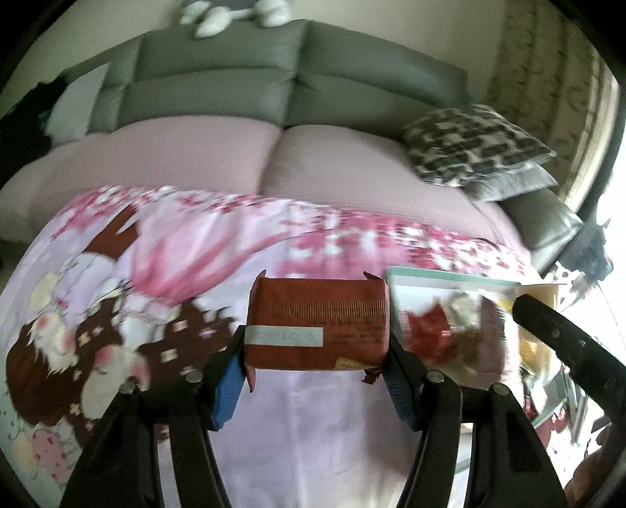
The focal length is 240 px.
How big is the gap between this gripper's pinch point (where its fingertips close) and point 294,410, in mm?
90

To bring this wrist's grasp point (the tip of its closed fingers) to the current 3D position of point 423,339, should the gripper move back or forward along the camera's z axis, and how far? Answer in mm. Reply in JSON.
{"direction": "forward", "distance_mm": 57}

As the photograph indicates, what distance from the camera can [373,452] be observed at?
0.152 metres

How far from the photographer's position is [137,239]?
9.64 inches

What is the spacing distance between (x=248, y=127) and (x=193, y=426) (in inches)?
30.53

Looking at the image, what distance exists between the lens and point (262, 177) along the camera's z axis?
0.486m

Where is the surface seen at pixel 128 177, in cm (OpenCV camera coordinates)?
(-37.8, -18.7, 36.1)

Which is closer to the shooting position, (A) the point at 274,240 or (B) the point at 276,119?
(A) the point at 274,240

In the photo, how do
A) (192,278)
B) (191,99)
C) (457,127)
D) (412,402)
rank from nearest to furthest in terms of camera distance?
(412,402), (192,278), (457,127), (191,99)

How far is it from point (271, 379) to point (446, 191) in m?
0.555

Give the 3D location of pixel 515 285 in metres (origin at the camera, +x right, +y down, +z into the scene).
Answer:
(0.351, 0.028, 0.305)

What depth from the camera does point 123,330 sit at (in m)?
0.177

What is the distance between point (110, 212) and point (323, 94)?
793 millimetres

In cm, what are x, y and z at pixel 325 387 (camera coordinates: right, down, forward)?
(1.1, 10.1, 18.7)

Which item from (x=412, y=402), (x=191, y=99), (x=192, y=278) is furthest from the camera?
(x=191, y=99)

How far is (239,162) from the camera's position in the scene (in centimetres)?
47.6

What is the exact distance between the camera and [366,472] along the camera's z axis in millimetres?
139

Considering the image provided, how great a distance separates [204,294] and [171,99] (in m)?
0.903

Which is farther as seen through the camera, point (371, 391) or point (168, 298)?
point (168, 298)

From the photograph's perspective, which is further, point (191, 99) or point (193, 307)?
point (191, 99)

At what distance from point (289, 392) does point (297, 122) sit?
0.881m

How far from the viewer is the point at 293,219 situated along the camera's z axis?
332 millimetres

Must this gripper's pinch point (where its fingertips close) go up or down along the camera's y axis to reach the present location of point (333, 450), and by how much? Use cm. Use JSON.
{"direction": "down", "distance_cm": 11.0}

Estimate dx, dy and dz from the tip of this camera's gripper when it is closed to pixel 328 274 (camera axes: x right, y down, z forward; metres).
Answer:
(0.019, -0.028, 0.142)

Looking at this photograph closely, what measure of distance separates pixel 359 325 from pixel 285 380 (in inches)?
4.85

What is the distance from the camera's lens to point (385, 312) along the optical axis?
0.319 ft

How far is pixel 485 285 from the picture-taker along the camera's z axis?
0.976 feet
